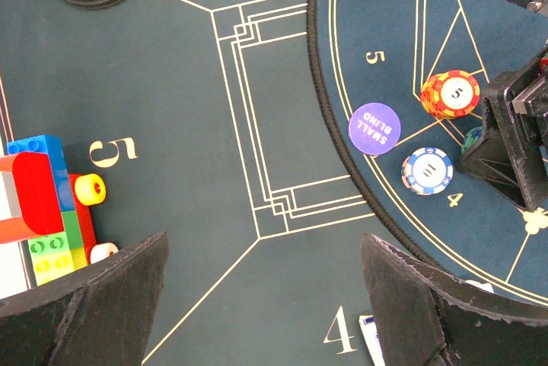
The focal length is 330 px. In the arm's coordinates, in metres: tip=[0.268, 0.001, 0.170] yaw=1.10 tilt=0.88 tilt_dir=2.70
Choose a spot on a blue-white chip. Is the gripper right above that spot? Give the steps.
Blue-white chip: pixel (427, 168)
Where the gripper would land: (277, 218)
Offset right in the image: about 0.130 m
Offset up in the image: about 0.045 m
Image right, in the arm's axes = (cos(yaw), sin(yaw)) = (cos(1.10), sin(1.10)) = (0.454, 0.891)
Image up, in the arm's axes = (-sin(yaw), cos(yaw)) = (-0.891, 0.454)
Move = offset right * image right + offset up * image up = 0.130 * (0.454, 0.891) + 0.045 * (-0.891, 0.454) = (0.019, 0.136) m
Goal = tip + move = (0.268, 0.001) + (0.019, 0.136) = (0.287, 0.137) m
Distance to move = sqrt(0.019^2 + 0.136^2) = 0.137 m
Lined up (within 0.02 m)? 0.137 >= 0.02, so no
